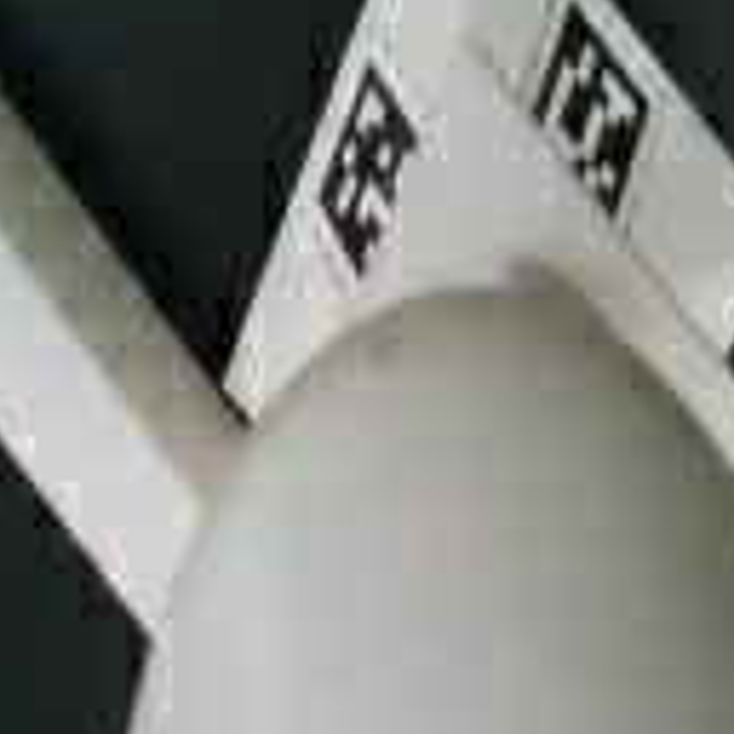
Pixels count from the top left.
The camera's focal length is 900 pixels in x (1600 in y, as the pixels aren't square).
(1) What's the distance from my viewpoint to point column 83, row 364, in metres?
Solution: About 0.189 m
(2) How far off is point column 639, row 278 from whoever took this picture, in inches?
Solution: About 5.1 in
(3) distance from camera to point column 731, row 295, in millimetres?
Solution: About 180 mm
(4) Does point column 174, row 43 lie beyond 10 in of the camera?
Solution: Nope
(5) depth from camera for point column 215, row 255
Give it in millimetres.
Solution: About 207 mm
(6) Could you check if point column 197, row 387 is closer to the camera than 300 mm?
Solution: Yep
